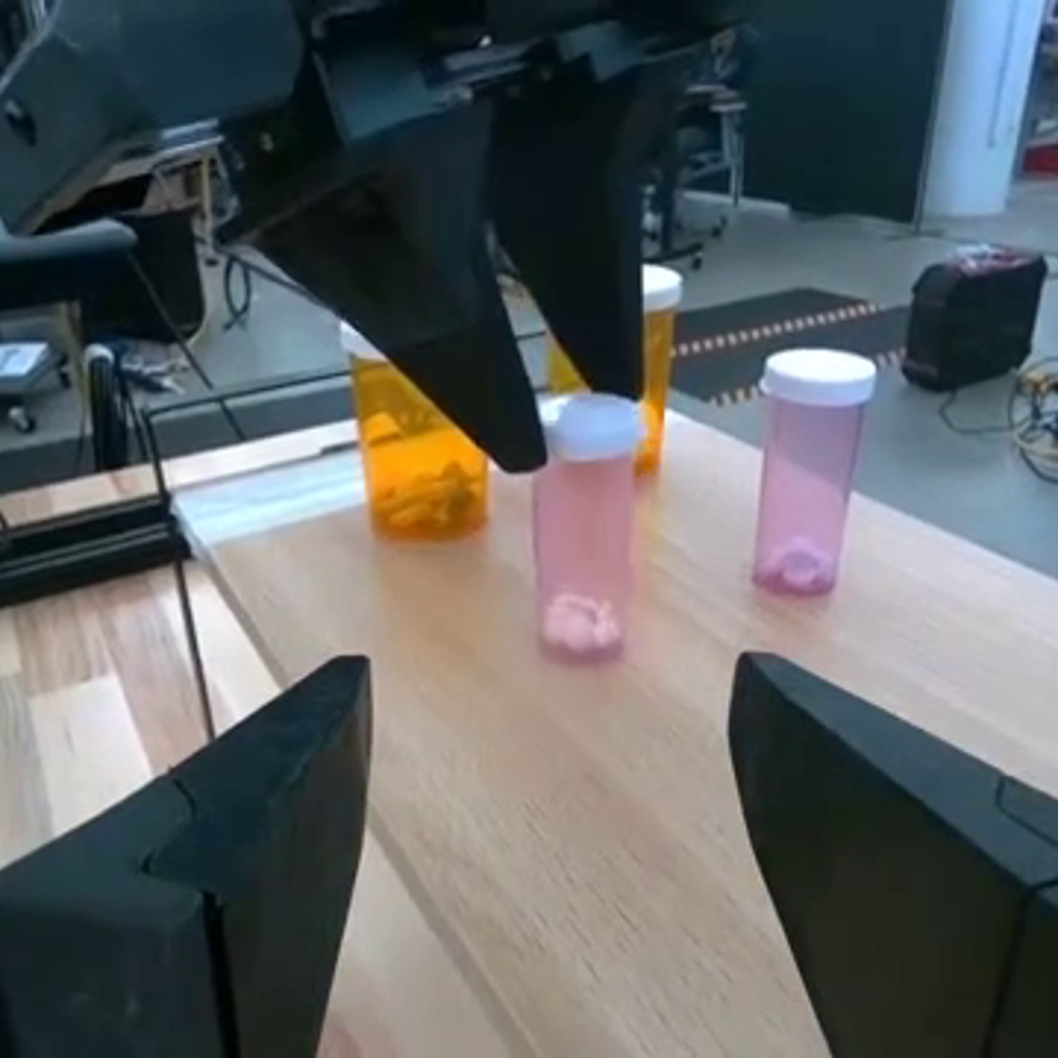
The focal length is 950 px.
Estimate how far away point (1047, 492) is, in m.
2.52
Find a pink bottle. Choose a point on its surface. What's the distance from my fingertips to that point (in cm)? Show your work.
Where the fingertips would meet: pixel (559, 695), depth ≈ 10.9 cm
Pink bottle: pixel (583, 545), depth ≈ 22.3 cm
Ahead = object depth − fingertip depth = 22.3 − 10.9 = 11.4 cm
Right of the fingertips ≈ 1.7 cm
Down from the fingertips ≈ -1.6 cm
Straight-line distance = √(ahead² + right² + down²) = √(11.4² + 1.7² + (-1.6)²) = 11.6 cm
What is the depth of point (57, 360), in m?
3.30
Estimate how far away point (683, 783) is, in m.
0.20
